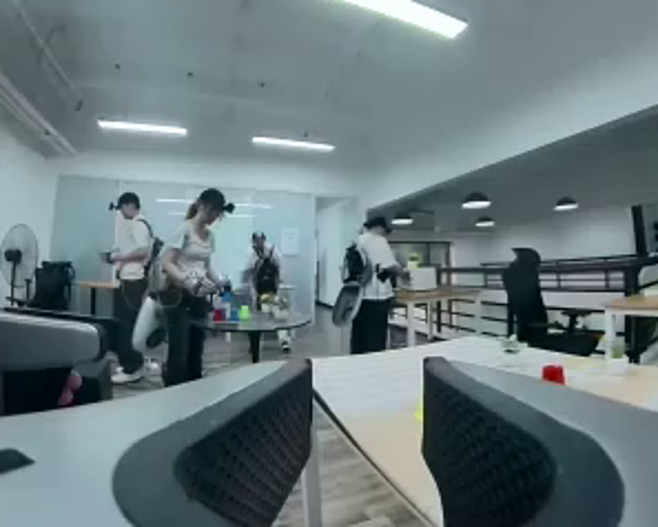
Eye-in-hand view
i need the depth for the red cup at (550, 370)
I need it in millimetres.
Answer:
approx. 668 mm
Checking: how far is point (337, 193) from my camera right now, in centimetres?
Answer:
approx. 607 cm
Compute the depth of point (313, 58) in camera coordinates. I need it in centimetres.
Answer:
approx. 382 cm
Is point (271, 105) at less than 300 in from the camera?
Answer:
yes
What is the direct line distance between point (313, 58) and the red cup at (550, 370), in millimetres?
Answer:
approx. 4343 mm
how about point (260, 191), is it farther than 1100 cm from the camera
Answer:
no
